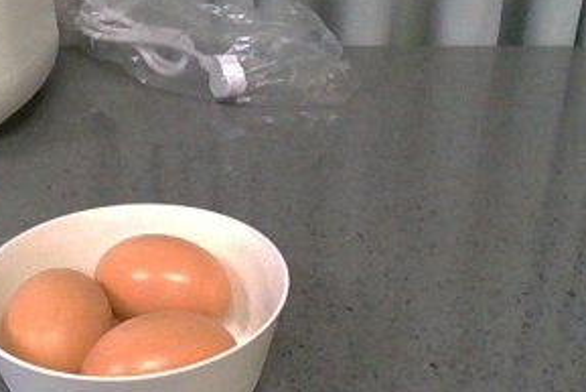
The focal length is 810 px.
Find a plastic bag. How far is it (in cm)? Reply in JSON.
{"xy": [266, 55], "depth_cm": 59.3}
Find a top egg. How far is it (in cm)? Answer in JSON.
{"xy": [151, 273], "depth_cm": 31.5}
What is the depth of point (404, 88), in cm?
62.1
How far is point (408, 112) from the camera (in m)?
0.575
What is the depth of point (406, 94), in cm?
60.8
